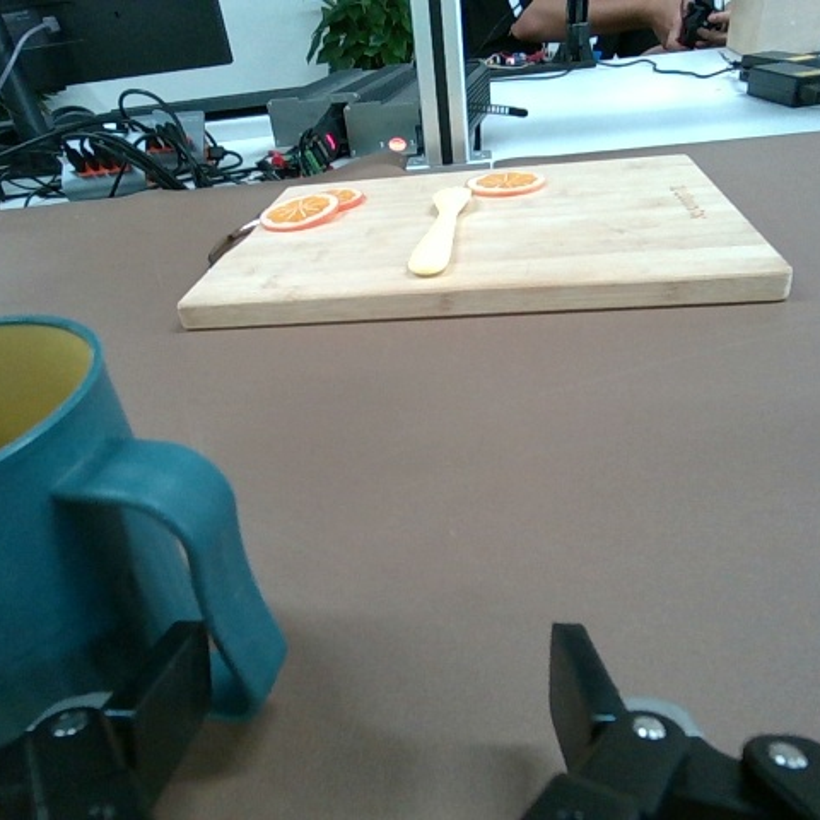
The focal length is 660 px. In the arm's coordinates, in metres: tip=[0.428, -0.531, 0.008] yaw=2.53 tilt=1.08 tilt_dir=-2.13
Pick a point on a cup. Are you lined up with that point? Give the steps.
Cup: at (41, 538)
Going straight down, the gripper lands at: (388, 707)
Gap right in the image ≈ -0.054 m
Gap up in the image ≈ -0.011 m, after correcting for the viewing angle (in raw pixels, the point is above the landing spot)
Image right, in the arm's axes = (cos(yaw), sin(yaw)) = (cos(2.53), sin(2.53)) = (-0.819, 0.574)
Image up, in the arm's axes = (-sin(yaw), cos(yaw)) = (-0.574, -0.819)
Move = gap right · image right + gap up · image up = -0.054 · (-0.819, 0.574) + (-0.011) · (-0.574, -0.819) = (0.051, -0.022) m
Target = tip + move = (0.428, -0.531) + (0.051, -0.022) = (0.479, -0.553) m
Distance to move = √(0.051² + (-0.022)²) = 0.056 m
Lined up (within 0.02 m)? 0.056 ≥ 0.02, so no
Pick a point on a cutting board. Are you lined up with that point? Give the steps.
Cutting board: at (617, 231)
Going straight down, the gripper lands at: (388, 707)
Gap right in the image ≈ 0.132 m
Gap up in the image ≈ 0.287 m
Image right, in the arm's axes = (cos(yaw), sin(yaw)) = (cos(2.53), sin(2.53)) = (-0.819, 0.574)
Image up, in the arm's axes = (-sin(yaw), cos(yaw)) = (-0.574, -0.819)
Move = gap right · image right + gap up · image up = 0.132 · (-0.819, 0.574) + 0.287 · (-0.574, -0.819) = (-0.273, -0.159) m
Target = tip + move = (0.428, -0.531) + (-0.273, -0.159) = (0.155, -0.690) m
Distance to move = √((-0.273)² + (-0.159)²) = 0.316 m
Lined up (within 0.02 m)? 0.316 ≥ 0.02, so no
